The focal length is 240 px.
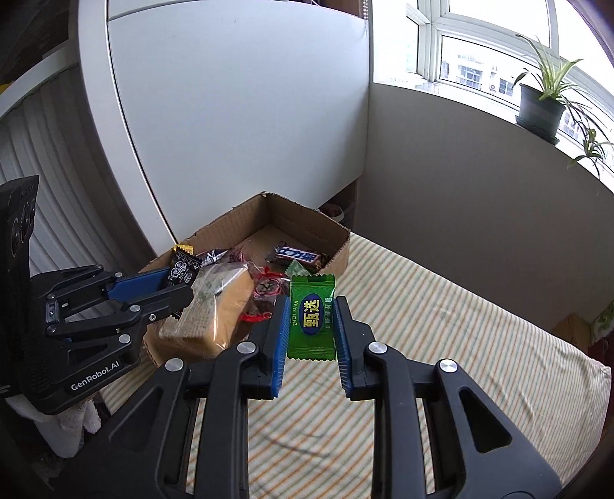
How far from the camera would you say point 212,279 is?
0.231 m

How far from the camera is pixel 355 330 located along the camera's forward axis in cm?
8.8

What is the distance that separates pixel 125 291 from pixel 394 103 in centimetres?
70.6

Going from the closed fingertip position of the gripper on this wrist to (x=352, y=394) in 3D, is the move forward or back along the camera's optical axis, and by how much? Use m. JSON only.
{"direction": "back", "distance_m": 0.065}

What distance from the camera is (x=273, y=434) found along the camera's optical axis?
0.171m

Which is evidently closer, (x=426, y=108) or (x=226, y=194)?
(x=226, y=194)

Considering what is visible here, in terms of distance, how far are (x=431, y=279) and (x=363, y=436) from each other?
22.0 cm

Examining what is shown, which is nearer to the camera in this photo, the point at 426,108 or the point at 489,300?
the point at 426,108

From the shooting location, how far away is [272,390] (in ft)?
0.209

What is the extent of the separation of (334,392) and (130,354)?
191mm

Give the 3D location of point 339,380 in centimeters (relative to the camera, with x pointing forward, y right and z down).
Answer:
(21.3, 3.2, 14.1)

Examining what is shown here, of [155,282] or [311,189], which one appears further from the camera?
[311,189]

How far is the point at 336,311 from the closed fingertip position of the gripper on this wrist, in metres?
0.029

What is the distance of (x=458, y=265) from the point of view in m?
0.691

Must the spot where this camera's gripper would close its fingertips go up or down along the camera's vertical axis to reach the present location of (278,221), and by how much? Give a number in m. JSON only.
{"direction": "up", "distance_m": 0.070}

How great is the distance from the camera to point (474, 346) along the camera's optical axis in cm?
21.6

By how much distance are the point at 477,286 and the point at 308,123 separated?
2.464ft

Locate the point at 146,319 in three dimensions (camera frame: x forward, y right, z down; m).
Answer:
(0.113, -0.098, 0.046)

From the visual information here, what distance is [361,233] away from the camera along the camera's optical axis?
93.2cm

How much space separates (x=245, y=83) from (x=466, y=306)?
18.13 inches

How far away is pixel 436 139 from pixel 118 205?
29.76 inches

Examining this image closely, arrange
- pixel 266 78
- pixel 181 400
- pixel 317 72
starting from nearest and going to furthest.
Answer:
pixel 181 400 < pixel 266 78 < pixel 317 72

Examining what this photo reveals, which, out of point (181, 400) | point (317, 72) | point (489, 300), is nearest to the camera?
point (181, 400)

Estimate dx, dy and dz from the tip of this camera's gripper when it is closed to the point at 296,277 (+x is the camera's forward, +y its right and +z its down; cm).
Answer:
(0.2, -0.8, -1.7)

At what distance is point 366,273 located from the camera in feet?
1.020

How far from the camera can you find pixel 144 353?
0.225m

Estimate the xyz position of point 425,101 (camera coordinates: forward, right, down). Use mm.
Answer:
(490, 309, -374)
